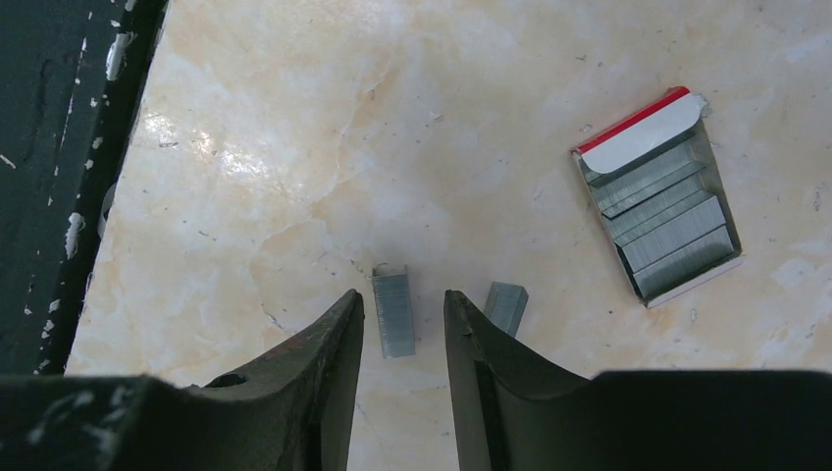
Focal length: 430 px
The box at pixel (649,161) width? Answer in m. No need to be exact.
~0.04 m.
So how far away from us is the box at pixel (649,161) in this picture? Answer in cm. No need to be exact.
~14 cm.
